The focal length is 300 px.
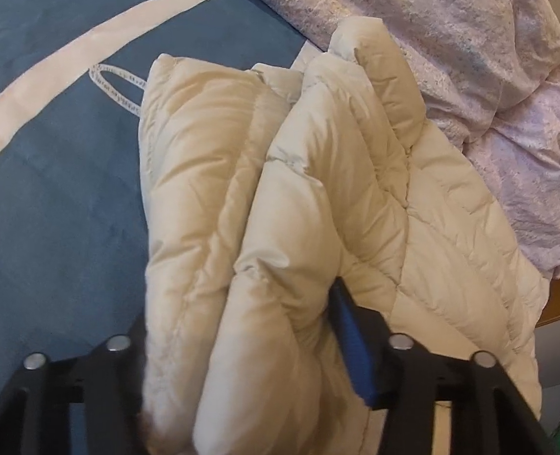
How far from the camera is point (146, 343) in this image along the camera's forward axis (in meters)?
0.079

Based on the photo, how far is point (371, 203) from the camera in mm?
151

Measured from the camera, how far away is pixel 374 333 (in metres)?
0.087

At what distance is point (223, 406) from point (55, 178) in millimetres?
112

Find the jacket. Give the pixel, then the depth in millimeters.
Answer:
(311, 235), 99 millimeters

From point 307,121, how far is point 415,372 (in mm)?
98

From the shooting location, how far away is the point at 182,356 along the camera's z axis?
0.078 metres

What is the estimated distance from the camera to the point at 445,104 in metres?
0.328

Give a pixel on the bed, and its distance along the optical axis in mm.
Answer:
[17,186], 90 mm

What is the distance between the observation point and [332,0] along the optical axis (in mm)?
263

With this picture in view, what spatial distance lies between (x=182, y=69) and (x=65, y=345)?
12.9 cm

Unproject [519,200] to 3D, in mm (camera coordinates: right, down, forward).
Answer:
(426, -41, 408)

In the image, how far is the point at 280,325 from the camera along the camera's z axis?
0.287 ft

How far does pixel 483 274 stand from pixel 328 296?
141 millimetres

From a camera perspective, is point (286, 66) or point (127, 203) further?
point (286, 66)

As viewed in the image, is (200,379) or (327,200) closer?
(200,379)

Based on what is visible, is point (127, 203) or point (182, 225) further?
point (127, 203)

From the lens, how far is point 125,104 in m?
0.135

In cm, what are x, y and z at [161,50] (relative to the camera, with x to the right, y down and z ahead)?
(-7.6, -11.6, 16.1)
